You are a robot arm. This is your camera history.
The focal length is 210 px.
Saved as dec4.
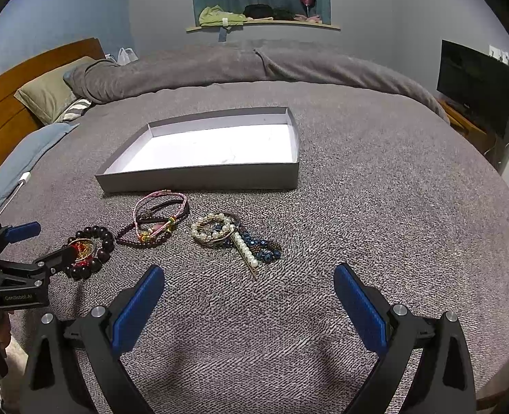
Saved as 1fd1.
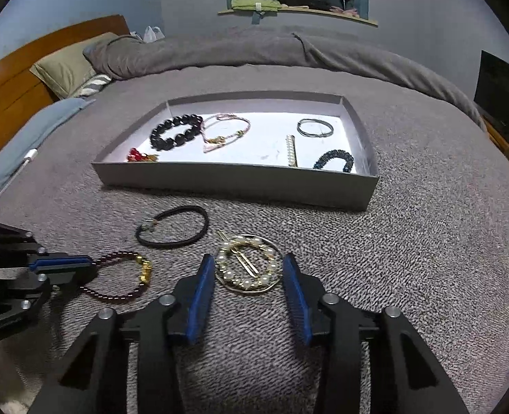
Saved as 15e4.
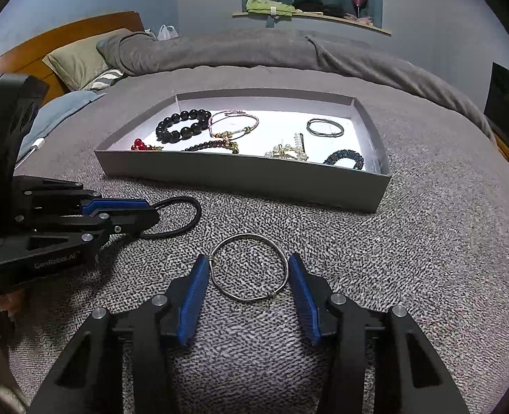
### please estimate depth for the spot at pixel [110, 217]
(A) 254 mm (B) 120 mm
(B)

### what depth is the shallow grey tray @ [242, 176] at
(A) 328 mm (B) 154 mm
(B)

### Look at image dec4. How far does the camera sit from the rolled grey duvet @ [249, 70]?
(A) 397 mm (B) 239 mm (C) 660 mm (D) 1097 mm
(C)

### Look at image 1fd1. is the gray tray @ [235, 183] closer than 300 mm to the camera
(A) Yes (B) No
(A)

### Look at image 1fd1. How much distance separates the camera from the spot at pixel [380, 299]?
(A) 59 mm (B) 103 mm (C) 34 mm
(B)

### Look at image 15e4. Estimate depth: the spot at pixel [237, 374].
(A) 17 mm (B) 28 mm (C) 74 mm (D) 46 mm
(C)

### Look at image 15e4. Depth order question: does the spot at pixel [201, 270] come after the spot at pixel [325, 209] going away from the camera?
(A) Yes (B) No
(B)

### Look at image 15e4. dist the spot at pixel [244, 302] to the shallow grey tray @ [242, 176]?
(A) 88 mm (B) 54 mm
(A)

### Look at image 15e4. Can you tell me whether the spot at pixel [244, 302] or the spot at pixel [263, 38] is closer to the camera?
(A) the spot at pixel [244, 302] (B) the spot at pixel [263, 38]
(A)

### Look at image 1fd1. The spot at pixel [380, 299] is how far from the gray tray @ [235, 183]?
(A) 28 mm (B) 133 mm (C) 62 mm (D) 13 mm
(B)

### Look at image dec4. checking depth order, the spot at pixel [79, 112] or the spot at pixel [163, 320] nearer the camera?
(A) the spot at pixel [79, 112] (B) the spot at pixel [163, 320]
(B)

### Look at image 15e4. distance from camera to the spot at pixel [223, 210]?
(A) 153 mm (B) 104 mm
(A)

